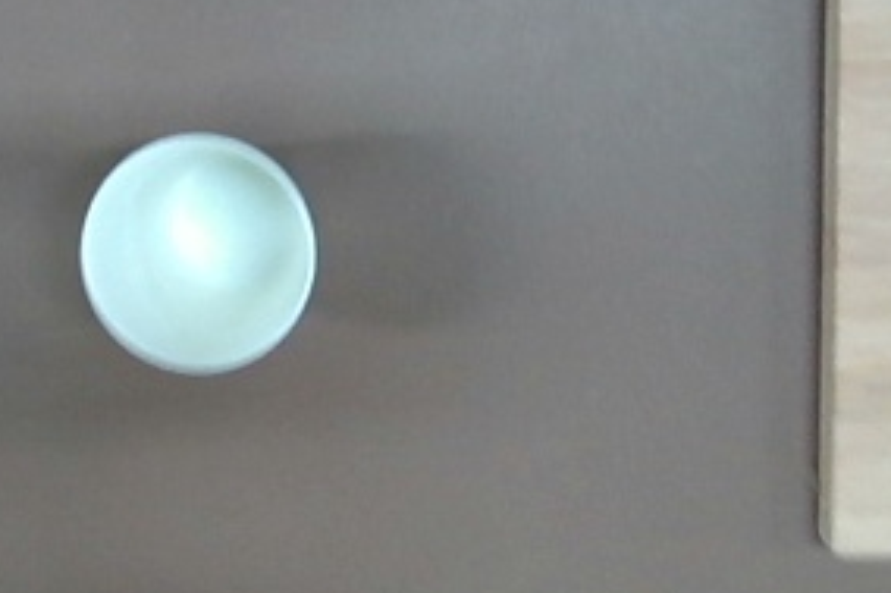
**How far away from the viewer does the cup sit in millimeters?**
412mm

**Hey, how wide's the cup in millimeters?**
75mm

